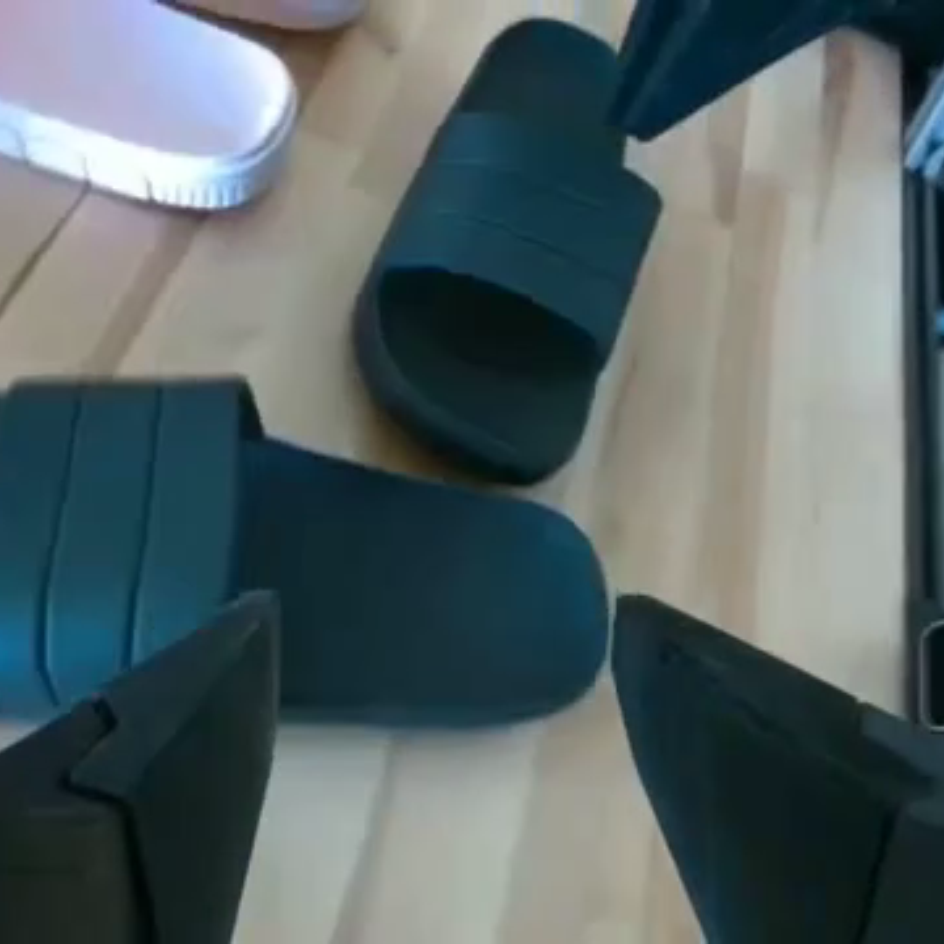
For the pale pink slide near (106, 90) to come early in a sideways sweep across the picture, which side should the sweep start on, left or right?
=> left
Suppose someone mistakenly exchanged the positions of the pale pink slide near (106, 90) and the black slide near (502, 279). Would the pale pink slide near (106, 90) end up on the left or right of the black slide near (502, 279) from this camera's view?
=> right
